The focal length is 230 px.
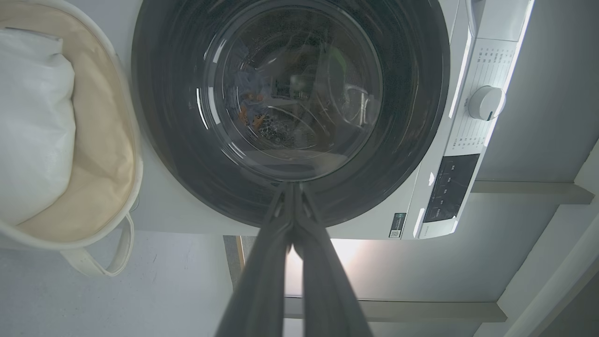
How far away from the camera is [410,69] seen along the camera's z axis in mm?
359

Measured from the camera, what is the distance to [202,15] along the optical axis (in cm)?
36.5

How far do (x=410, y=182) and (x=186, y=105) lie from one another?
0.452 m

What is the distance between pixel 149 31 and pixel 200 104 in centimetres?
13.4

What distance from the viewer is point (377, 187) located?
0.432m

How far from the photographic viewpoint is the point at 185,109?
0.417 metres

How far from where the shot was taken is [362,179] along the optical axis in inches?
17.37

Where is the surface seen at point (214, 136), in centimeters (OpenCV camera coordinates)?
(-16.1, -5.1, 45.4)

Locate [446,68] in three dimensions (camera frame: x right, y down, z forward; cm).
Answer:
(22.7, -14.2, 33.8)

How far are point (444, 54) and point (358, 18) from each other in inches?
5.51

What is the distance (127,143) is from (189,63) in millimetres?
188

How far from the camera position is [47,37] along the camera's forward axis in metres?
0.335

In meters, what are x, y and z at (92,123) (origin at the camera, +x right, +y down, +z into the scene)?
(-0.365, -0.070, 0.404)

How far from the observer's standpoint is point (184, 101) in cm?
41.0

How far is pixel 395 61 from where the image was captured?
36.8 cm

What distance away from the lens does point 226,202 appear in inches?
17.95

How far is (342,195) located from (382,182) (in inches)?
3.02

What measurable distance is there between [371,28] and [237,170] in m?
0.343
